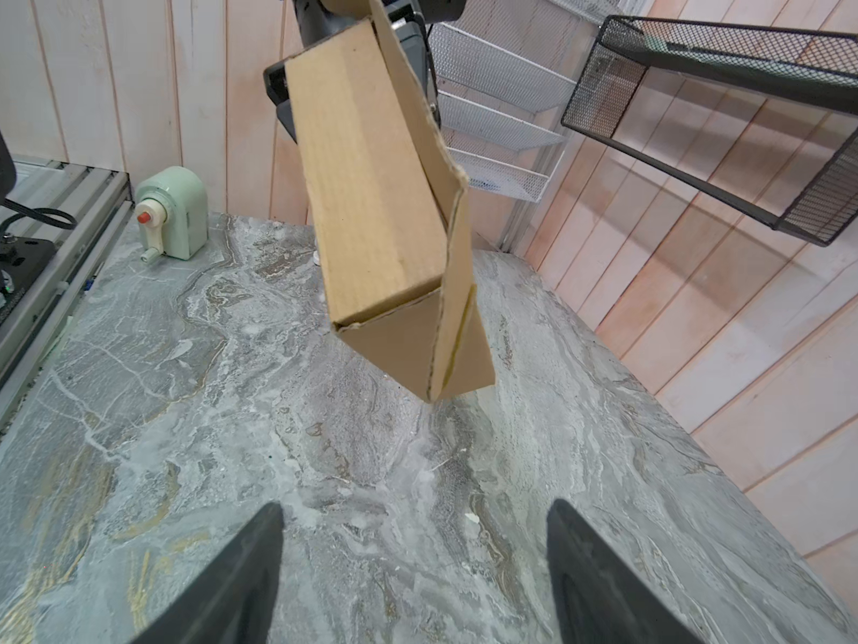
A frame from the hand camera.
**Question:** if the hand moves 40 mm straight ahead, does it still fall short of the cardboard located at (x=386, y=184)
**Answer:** Yes

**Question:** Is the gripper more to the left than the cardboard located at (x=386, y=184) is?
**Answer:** No

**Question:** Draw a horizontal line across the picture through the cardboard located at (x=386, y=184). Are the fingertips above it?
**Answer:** No

